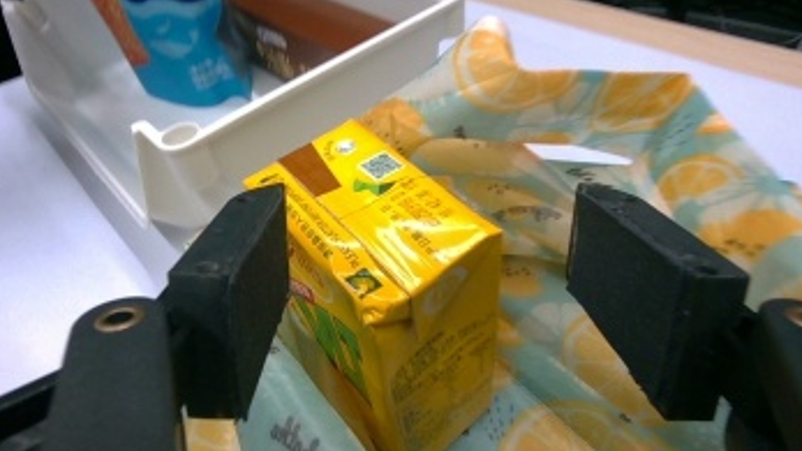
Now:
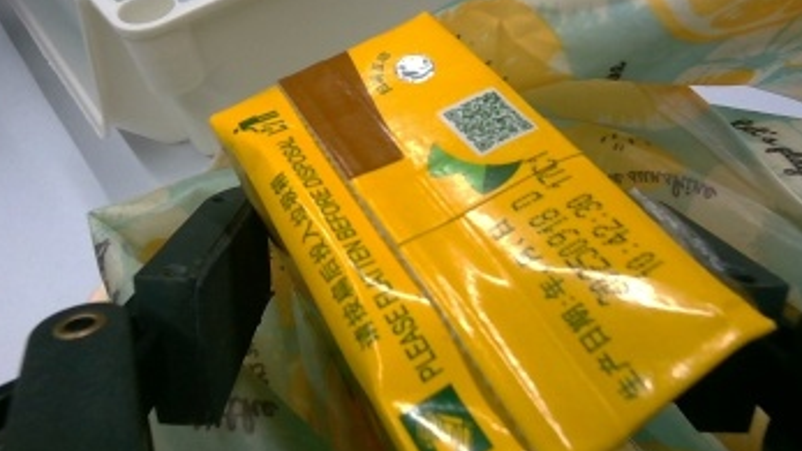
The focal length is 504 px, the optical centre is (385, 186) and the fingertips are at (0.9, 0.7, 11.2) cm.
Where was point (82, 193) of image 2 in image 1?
[128, 272]
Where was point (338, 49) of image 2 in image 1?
[306, 142]
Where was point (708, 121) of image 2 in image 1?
[541, 167]
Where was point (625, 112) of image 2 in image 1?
[492, 166]
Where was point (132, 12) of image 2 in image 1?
[171, 138]
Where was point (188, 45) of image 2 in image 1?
[207, 155]
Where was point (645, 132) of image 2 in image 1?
[510, 179]
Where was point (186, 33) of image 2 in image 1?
[205, 147]
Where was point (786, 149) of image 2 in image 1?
[598, 183]
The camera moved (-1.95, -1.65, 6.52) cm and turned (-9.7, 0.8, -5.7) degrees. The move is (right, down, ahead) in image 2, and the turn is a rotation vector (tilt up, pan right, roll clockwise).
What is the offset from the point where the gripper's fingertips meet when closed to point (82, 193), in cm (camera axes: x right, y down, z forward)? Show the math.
Match in image 1: (128, 272)
Lens distortion: small
With the camera's turn undone = (128, 272) rotated by (9.7, -0.8, 5.7) degrees = (119, 160)
Disparity in x = 119 − 82 = 37 px
Pixels from centre = 119 − 385 = -266 px
Depth = (focal length × move right − pixels from centre × move ahead) ÷ disparity = (504 × (-1.95) − (-266) × 6.52) ÷ 37 = (-982.8 − (-1734.32)) ÷ 37 = 751.52 ÷ 37 = 20.3 cm
Right of the camera ≈ -12.4 cm
Down from the camera ≈ 0.3 cm
From the fingertips = (right, down, depth) − fingertips = (-12.4, 0.3, 20.3) − (0.9, 0.7, 11.2) = (-13.3, -0.4, 9.1) cm
If I closed now, would that point be between the fingertips? no
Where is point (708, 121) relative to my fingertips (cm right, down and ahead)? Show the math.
Match in image 1: (541, 167)
Lens distortion: small
With the camera's turn undone = (541, 167) rotated by (9.7, -0.8, 5.7) degrees = (542, 96)
Disparity in x = 542 − 708 = -166 px
Pixels from centre = 542 − 385 = 157 px
Depth = (focal length × move right − pixels from centre × move ahead) ÷ disparity = (504 × (-1.95) − 157 × 6.52) ÷ (-166) = (-982.8 − 1023.64) ÷ (-166) = -2006.44 ÷ (-166) = 12.1 cm
Right of the camera = (x − centre x) × depth ÷ focal length = (708 − 385) × 12.1 ÷ 504 = 7.8 cm
Down from the camera = (y − centre y) × depth ÷ focal length = (121 − 186) × 12.1 ÷ 504 = -1.6 cm
From the fingertips = (right, down, depth) − fingertips = (7.8, -1.6, 12.1) − (0.9, 0.7, 11.2) = (6.9, -2.3, 0.9) cm
If I closed now, would that point be between the fingertips? no
